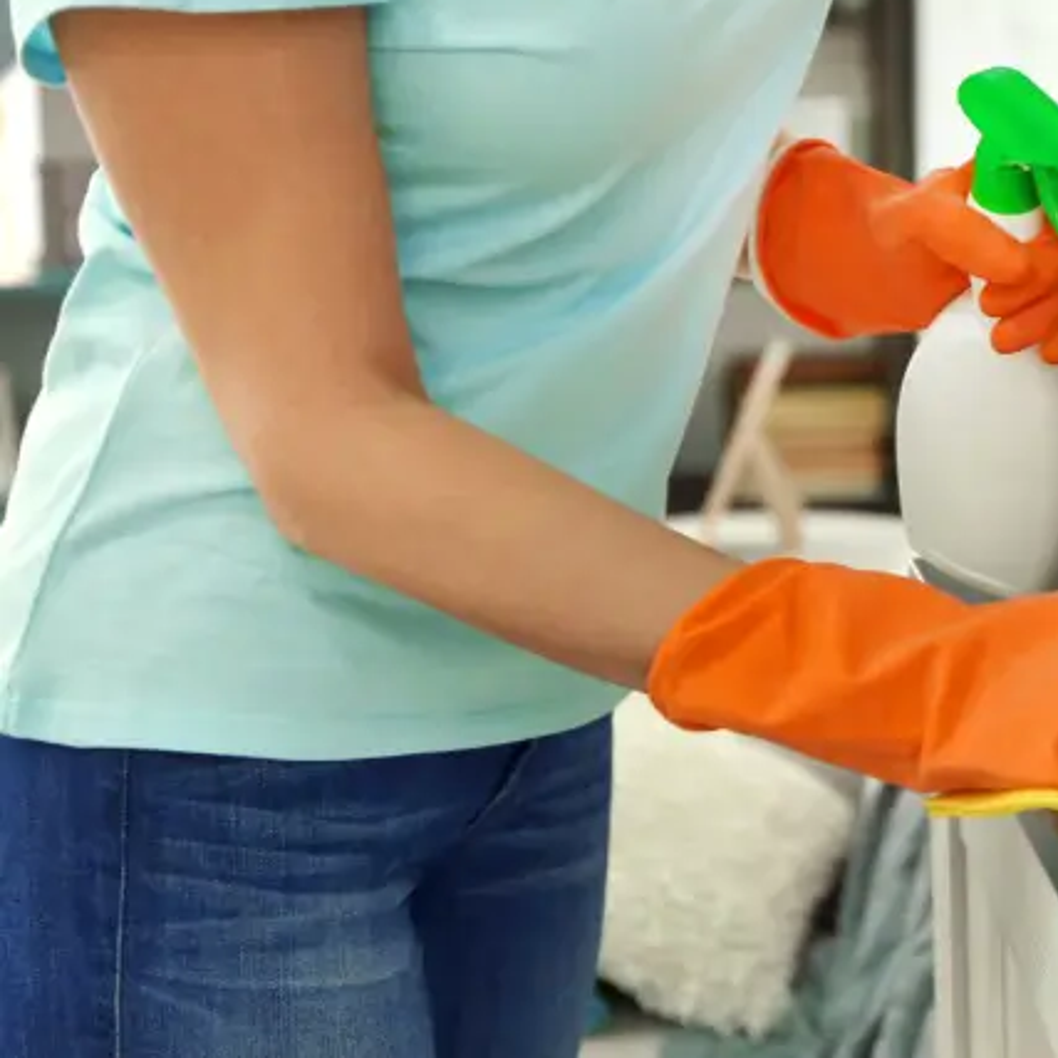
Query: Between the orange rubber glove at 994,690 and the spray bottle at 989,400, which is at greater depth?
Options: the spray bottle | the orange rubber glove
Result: the spray bottle
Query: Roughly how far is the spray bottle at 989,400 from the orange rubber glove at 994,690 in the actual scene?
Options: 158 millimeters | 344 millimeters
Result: 344 millimeters
